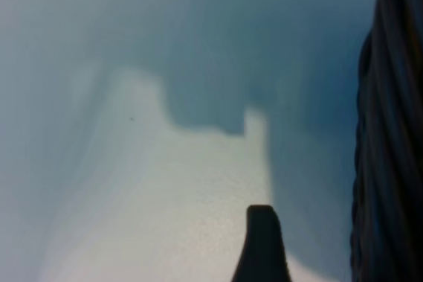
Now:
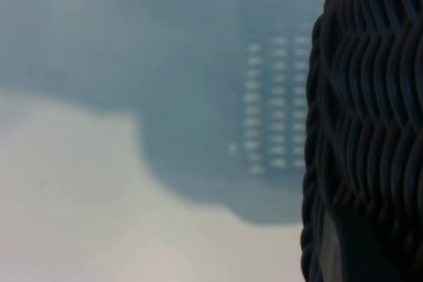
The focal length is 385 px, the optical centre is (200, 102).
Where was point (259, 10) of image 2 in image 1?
out of view
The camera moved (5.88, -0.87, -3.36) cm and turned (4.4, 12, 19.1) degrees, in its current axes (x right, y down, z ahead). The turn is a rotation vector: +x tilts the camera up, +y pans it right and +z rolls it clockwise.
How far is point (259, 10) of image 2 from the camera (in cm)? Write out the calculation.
In image 1: out of view, so can't triangulate
Depth ≈ 20.2 cm
